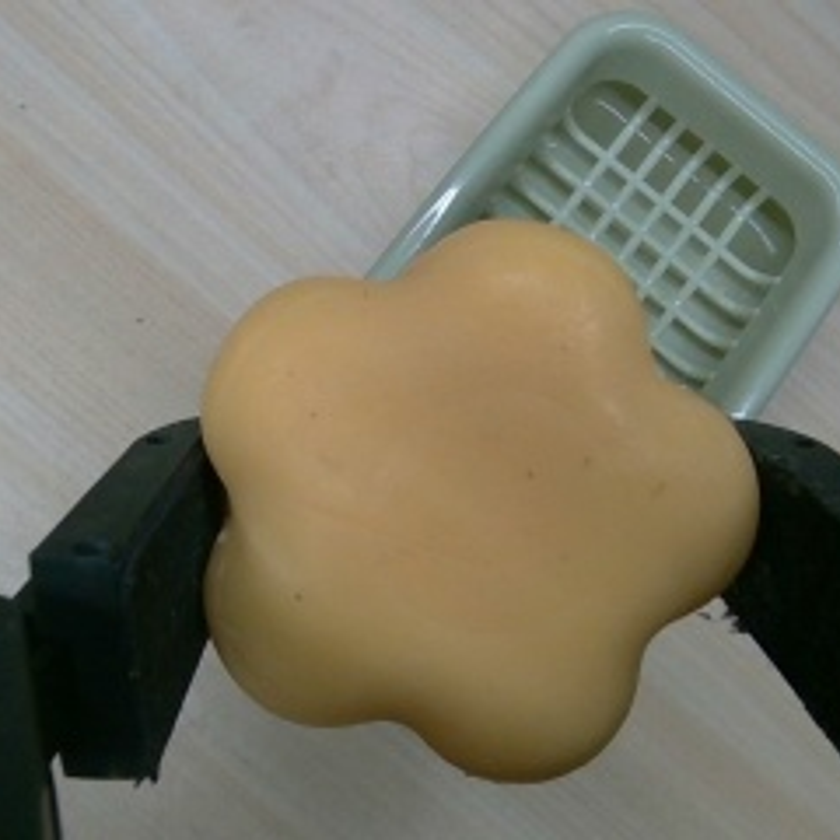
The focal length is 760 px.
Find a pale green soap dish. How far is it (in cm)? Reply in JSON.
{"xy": [635, 152], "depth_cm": 18.7}
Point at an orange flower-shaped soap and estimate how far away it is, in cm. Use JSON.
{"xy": [491, 491], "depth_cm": 7.6}
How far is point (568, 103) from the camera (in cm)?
17.9
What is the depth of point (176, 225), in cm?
18.7
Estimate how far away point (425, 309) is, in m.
0.077
